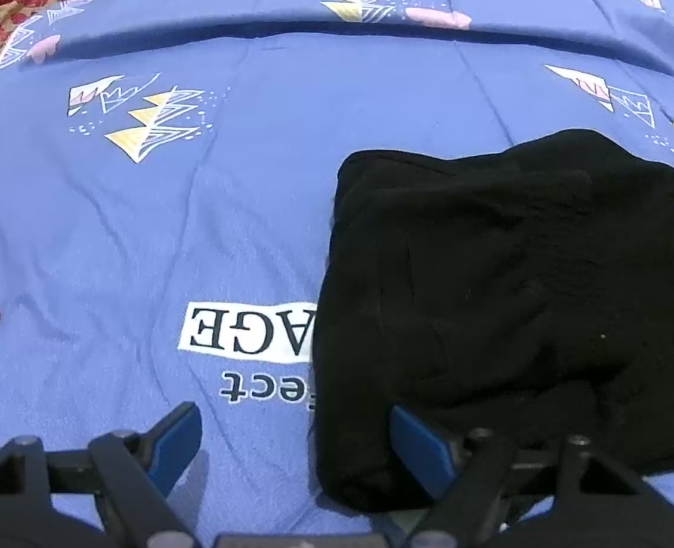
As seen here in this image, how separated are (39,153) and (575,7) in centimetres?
70.8

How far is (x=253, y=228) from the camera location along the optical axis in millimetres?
279

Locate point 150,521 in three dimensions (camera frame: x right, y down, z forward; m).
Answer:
(-0.030, 0.040, 0.060)

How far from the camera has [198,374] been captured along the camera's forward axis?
0.212 meters

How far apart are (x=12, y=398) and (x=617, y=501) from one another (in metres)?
0.271

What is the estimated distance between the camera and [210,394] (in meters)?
0.205

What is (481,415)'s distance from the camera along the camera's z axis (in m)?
0.176

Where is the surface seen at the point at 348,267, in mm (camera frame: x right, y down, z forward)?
(5, -3, 220)

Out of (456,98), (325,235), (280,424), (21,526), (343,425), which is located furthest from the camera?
(456,98)

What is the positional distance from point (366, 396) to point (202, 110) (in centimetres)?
31.9

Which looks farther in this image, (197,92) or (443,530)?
(197,92)

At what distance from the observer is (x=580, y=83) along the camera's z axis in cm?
43.2

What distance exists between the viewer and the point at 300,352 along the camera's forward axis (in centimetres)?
22.5

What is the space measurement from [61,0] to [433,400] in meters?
0.906

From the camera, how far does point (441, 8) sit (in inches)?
19.53

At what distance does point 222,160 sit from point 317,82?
0.510 feet

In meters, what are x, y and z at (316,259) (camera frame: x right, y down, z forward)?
(-0.012, -0.009, 0.263)

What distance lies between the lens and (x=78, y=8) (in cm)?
55.6

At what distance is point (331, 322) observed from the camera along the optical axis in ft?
0.672

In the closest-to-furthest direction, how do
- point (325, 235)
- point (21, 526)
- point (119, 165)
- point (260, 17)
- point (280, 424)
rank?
point (21, 526), point (280, 424), point (325, 235), point (119, 165), point (260, 17)

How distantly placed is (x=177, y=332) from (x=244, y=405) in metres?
0.058

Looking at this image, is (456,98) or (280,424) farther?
(456,98)

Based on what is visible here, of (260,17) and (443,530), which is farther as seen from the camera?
(260,17)
